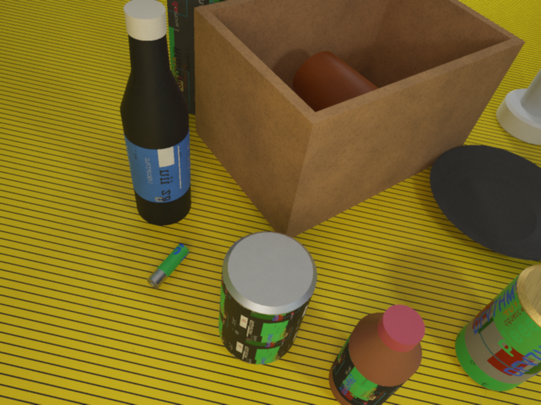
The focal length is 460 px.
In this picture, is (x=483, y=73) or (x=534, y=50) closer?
(x=483, y=73)

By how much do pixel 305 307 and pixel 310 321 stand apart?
0.100 m

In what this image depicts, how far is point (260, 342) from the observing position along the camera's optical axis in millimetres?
369

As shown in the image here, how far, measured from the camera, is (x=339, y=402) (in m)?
0.398

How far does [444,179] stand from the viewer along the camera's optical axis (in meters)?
0.575

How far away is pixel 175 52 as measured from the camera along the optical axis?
55.3 cm

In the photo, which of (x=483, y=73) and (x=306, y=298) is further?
(x=483, y=73)

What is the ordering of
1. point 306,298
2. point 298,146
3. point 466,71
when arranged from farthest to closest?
point 466,71, point 298,146, point 306,298

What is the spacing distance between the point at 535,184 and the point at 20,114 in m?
0.665

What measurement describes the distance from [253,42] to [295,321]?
1.084 feet

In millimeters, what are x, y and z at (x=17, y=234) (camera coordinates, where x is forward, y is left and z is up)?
(468, 260, -33)

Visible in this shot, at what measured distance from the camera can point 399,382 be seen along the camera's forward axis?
0.335 m

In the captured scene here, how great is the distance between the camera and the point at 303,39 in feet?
1.884

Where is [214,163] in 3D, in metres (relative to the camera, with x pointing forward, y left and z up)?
(0.565, 0.070, 0.049)

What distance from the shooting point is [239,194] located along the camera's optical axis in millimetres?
537

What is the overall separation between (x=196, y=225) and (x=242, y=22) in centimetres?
22.8

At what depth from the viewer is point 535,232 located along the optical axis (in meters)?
0.547

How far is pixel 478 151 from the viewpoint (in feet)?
1.986

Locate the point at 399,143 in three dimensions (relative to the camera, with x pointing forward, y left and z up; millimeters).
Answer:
(495, -140, 64)

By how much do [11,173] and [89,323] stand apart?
216mm

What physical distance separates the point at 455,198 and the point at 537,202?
0.107 metres

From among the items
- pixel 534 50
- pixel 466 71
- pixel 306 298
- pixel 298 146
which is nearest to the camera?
pixel 306 298

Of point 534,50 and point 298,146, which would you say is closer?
point 298,146
